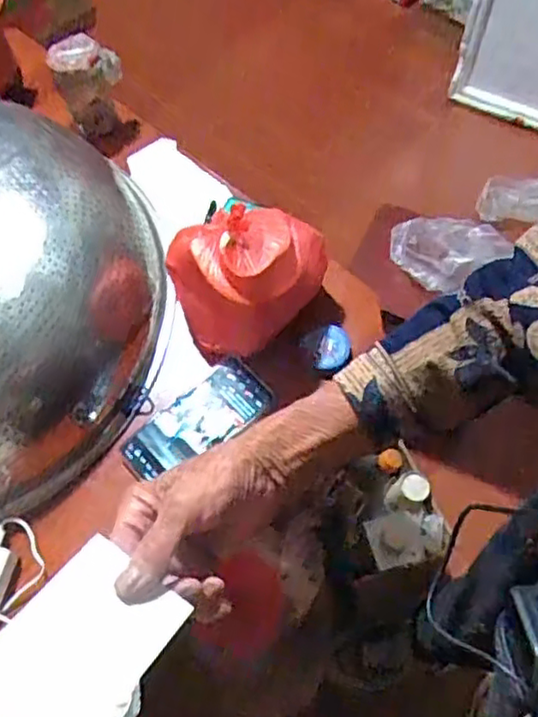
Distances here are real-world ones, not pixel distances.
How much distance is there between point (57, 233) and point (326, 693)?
926mm

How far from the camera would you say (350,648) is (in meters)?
1.196

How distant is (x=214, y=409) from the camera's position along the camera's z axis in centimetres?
73.9

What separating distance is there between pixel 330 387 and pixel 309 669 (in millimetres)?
937

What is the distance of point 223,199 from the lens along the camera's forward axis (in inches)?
35.46

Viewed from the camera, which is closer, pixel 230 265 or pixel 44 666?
pixel 44 666

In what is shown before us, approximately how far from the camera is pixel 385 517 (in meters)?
1.101

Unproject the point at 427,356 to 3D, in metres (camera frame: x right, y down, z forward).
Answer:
(0.095, -0.001, 0.413)

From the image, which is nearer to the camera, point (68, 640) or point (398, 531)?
point (68, 640)

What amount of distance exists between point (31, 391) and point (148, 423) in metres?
0.127

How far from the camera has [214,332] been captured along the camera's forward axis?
2.494 ft

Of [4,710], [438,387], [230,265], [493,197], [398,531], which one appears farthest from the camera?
[493,197]

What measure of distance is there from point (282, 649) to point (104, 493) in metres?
0.641

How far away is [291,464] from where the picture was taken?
1.349 feet

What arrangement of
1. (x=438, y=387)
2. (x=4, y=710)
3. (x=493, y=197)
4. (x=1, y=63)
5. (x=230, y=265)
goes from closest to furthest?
(x=4, y=710)
(x=438, y=387)
(x=230, y=265)
(x=1, y=63)
(x=493, y=197)

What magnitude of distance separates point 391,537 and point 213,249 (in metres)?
0.620

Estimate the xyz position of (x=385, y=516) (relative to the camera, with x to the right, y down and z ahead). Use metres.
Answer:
(0.189, 0.256, 1.102)

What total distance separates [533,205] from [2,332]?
144.3cm

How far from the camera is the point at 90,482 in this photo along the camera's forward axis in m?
0.711

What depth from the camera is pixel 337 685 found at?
1.196 m

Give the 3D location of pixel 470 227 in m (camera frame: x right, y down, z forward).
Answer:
(0.329, -0.214, 1.117)

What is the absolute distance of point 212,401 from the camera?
29.23 inches
